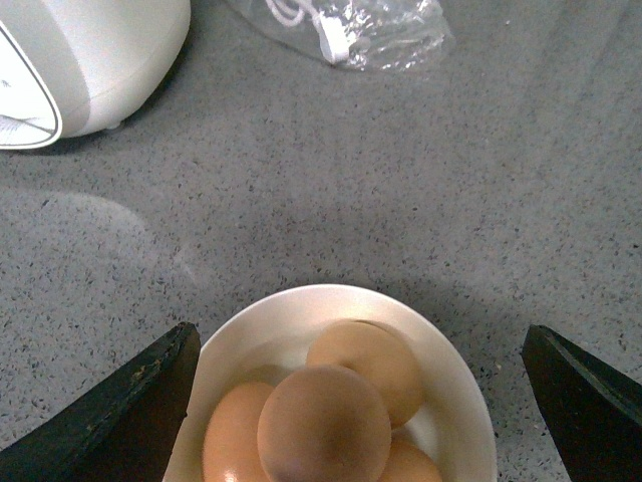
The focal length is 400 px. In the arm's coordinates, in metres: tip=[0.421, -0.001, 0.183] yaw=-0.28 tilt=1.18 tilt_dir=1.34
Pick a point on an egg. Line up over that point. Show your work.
Egg: pixel (324, 422)
Spot straight below the gripper: (355, 371)
Error right in the image ≈ -0.009 m
Error up in the image ≈ -0.015 m
Image right, in the arm's axes = (cos(yaw), sin(yaw)) = (cos(-0.28), sin(-0.28)) = (0.961, -0.276)
Image up, in the arm's axes = (-sin(yaw), cos(yaw)) = (0.276, 0.961)
Move = error right · image right + error up · image up = -0.009 · (0.961, -0.276) + (-0.015) · (0.276, 0.961) = (-0.013, -0.012) m
Target = tip + move = (0.421, -0.001) + (-0.013, -0.012) = (0.408, -0.013) m
Length of the move = √((-0.013)² + (-0.012)²) = 0.018 m
Lined up to begin with (within 0.02 m)? 0.018 < 0.02, so yes
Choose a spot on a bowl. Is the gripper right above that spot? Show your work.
Bowl: pixel (264, 341)
Spot straight below the gripper: (355, 371)
Error right in the image ≈ -0.041 m
Error up in the image ≈ 0.030 m
Image right, in the arm's axes = (cos(yaw), sin(yaw)) = (cos(-0.28), sin(-0.28)) = (0.961, -0.276)
Image up, in the arm's axes = (-sin(yaw), cos(yaw)) = (0.276, 0.961)
Move = error right · image right + error up · image up = -0.041 · (0.961, -0.276) + 0.030 · (0.276, 0.961) = (-0.031, 0.040) m
Target = tip + move = (0.421, -0.001) + (-0.031, 0.040) = (0.390, 0.039) m
Length of the move = √((-0.031)² + 0.040²) = 0.051 m
Lined up (within 0.02 m)? 0.051 ≥ 0.02, so no
